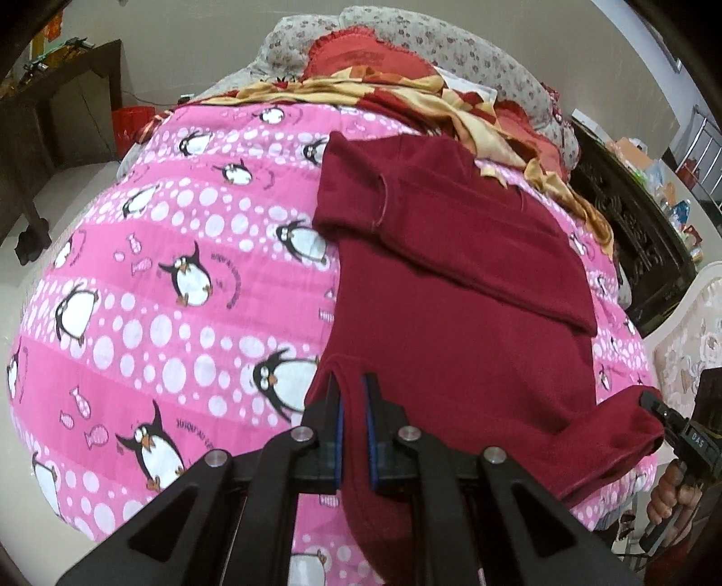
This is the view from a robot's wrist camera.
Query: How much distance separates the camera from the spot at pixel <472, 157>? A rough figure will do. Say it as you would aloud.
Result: thirteen inches
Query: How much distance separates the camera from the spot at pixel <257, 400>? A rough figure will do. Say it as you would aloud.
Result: seven inches
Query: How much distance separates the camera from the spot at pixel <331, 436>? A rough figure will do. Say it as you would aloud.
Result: three inches
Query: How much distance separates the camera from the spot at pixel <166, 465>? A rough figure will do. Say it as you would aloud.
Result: five inches
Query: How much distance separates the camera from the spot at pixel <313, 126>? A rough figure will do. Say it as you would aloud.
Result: twelve inches
